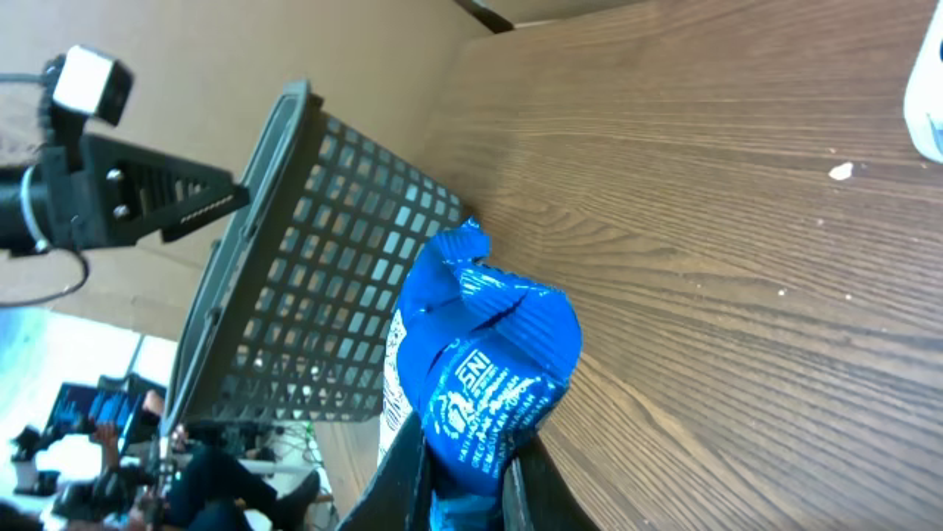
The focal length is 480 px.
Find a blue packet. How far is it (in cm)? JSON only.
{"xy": [489, 339], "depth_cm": 7.7}
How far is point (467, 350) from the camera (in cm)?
7.6
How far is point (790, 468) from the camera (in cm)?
28.8
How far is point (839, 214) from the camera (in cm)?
31.2
